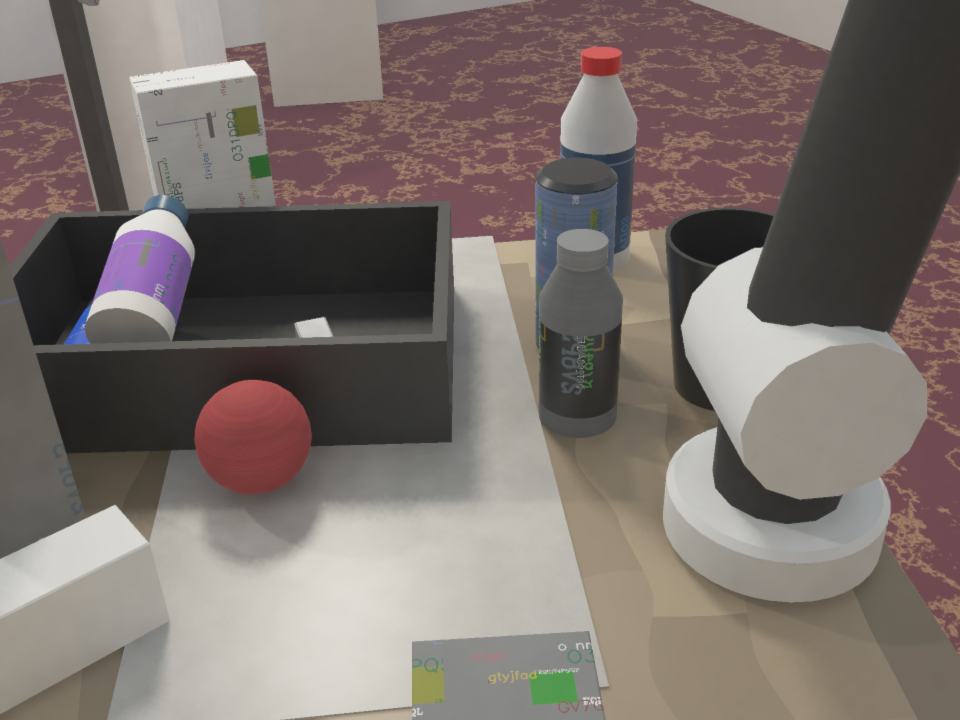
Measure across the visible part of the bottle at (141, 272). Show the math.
Real span ≈ 5.0 cm
Edges: (106, 263), (186, 285)
Span in the image = √((186 - 106)² + (285 - 263)²) = 83 px
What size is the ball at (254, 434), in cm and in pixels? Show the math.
Real span ≈ 6.4 cm
Edges: (212, 478), (293, 396)
Span in the image = √((293 - 212)² + (478 - 396)²) = 115 px
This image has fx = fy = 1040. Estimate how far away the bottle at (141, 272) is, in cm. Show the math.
Distance = focal length × real span / span in the image = 1040 × 5.0 / 83 = 62.7 cm
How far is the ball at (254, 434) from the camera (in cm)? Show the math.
Distance = focal length × real span / span in the image = 1040 × 6.4 / 115 = 57.9 cm
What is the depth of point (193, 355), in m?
0.619
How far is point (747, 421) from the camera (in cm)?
47.7
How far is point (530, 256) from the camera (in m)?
0.870
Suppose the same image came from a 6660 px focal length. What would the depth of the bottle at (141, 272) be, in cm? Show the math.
Distance = focal length × real span / span in the image = 6660 × 5.0 / 83 = 401.2 cm
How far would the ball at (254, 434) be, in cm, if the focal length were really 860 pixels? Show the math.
Distance = focal length × real span / span in the image = 860 × 6.4 / 115 = 47.9 cm
